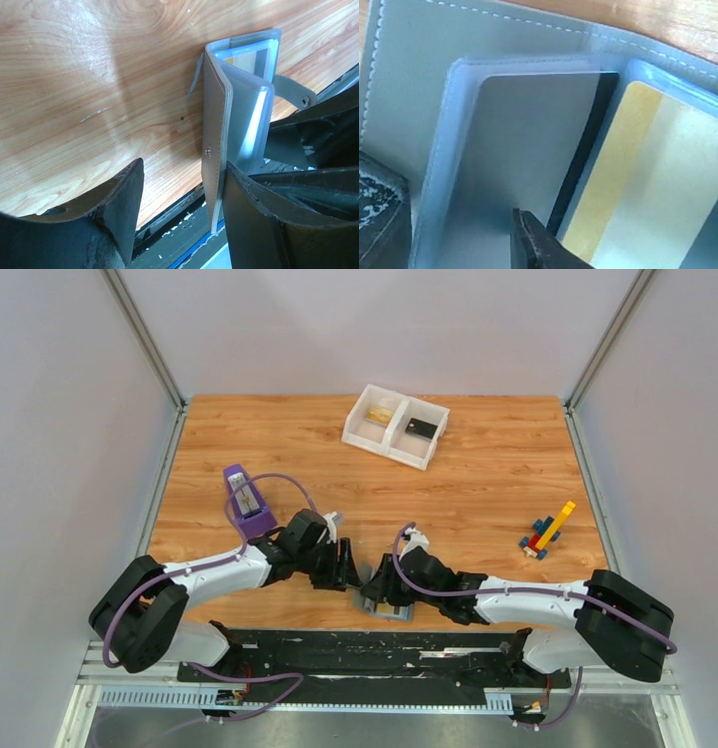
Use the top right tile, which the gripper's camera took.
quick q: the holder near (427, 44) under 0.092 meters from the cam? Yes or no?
no
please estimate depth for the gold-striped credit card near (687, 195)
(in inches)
5.8
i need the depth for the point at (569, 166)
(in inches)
6.3
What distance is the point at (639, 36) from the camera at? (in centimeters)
15.2
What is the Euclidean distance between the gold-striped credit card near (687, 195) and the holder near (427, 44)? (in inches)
3.3
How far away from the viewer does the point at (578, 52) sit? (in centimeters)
15.5
